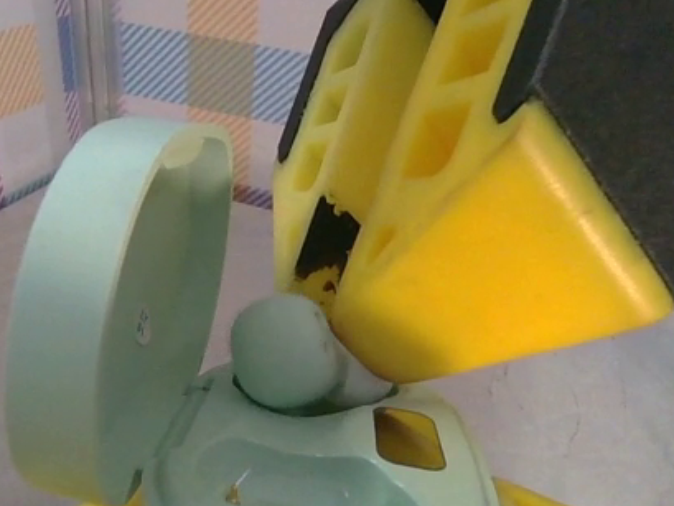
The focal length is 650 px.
Input: Please compare the spot at <594, 384> and the spot at <416, 463> and say which is nearer to the camera.
Output: spot at <416, 463>
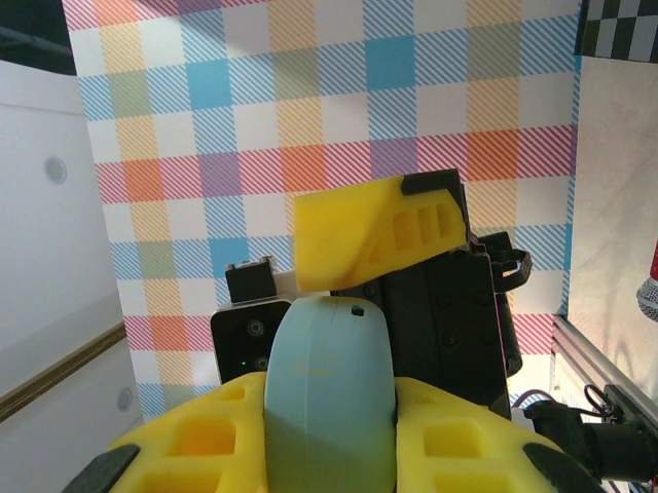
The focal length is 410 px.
Input: Please compare the spot at <258, 313> and the spot at <231, 140> and say which is nearer to the camera.
Output: spot at <258, 313>
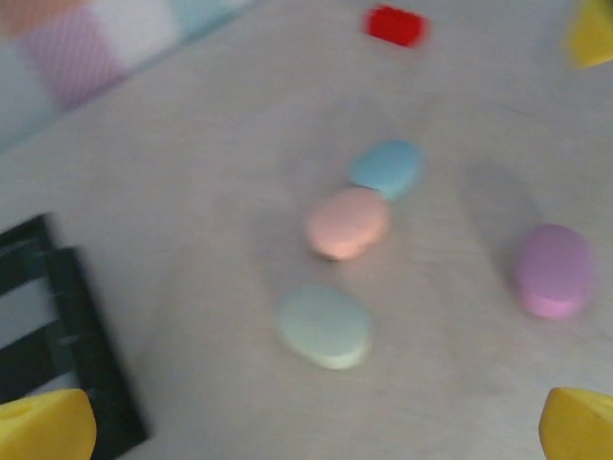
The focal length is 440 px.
Input: Please compare the spot at <155, 53> and the spot at <322, 154> and say which is nearer to the camera.
Output: spot at <322, 154>
